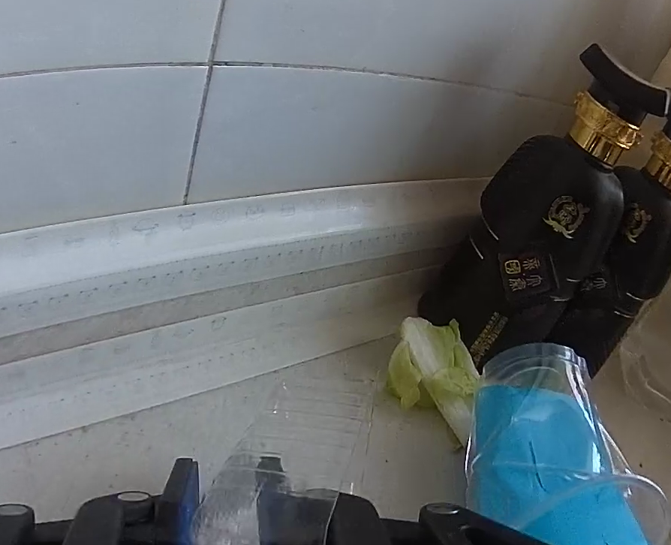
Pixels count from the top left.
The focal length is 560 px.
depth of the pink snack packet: not in the image
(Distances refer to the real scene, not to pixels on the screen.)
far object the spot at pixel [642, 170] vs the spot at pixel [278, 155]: the spot at pixel [642, 170]
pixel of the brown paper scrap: not in the image
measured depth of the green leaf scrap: 21.3 centimetres
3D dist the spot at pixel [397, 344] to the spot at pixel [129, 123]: 13.2 centimetres
